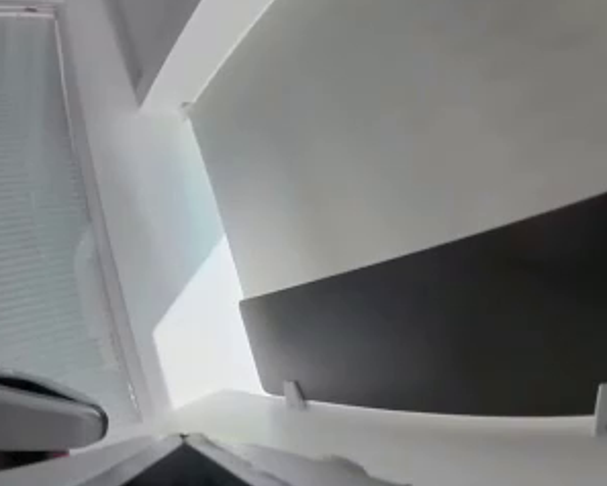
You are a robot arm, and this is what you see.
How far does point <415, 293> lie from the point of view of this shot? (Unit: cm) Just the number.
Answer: 44.7
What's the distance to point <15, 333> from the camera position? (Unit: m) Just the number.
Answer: 0.514
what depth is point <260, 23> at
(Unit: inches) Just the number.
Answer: 31.5
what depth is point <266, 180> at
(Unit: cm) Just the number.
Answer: 85.4
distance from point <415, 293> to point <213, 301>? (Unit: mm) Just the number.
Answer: 662
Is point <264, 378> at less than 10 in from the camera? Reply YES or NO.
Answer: NO.
